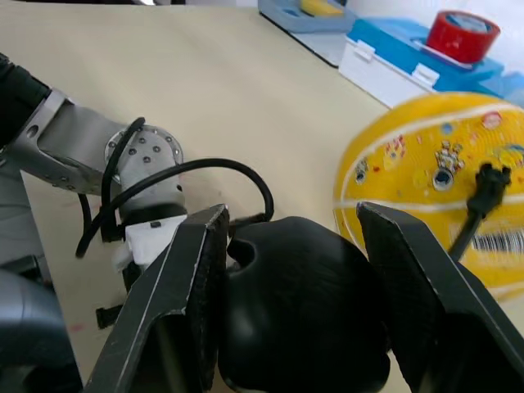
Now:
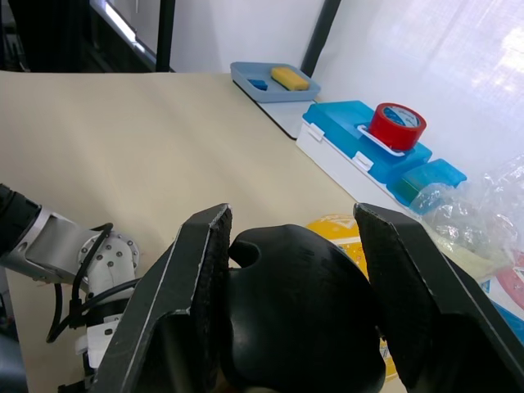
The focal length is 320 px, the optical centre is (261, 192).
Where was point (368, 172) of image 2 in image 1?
[433, 87]
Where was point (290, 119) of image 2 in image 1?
[328, 49]
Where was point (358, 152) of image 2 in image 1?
[419, 65]
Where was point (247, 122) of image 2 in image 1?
[281, 51]
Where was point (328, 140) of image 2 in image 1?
[380, 57]
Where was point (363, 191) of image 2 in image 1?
hidden
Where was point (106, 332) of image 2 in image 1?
[152, 225]
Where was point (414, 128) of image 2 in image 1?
[486, 33]
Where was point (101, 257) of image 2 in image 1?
[134, 151]
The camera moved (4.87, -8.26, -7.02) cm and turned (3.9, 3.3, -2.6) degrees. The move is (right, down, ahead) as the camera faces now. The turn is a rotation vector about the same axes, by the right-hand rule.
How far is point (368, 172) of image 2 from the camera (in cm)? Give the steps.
Same point in image 1: (433, 87)
Lens distortion: small
Without the rotation = (433, 87) rotated by (-3.9, -3.3, 2.6) degrees = (411, 120)
Disparity in y = 120 − 172 = -52 px
Pixels from centre = 120 − 192 = -72 px
Depth = (focal length × move down − pixels from centre × move ahead) ÷ disparity = (320 × (-8.26) − (-72) × (-7.02)) ÷ (-52) = (-2643.2 − 505.44) ÷ (-52) = -3148.64 ÷ (-52) = 60.6 cm
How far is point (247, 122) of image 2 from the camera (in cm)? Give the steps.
Same point in image 1: (281, 51)
Lens distortion: small
Without the rotation = (281, 51) rotated by (-3.9, -3.3, 2.6) degrees = (268, 77)
Disparity in y = 77 − 122 = -45 px
Pixels from centre = 77 − 192 = -115 px
Depth = (focal length × move down − pixels from centre × move ahead) ÷ disparity = (320 × (-8.26) − (-115) × (-7.02)) ÷ (-45) = (-2643.2 − 807.3) ÷ (-45) = -3450.5 ÷ (-45) = 76.7 cm
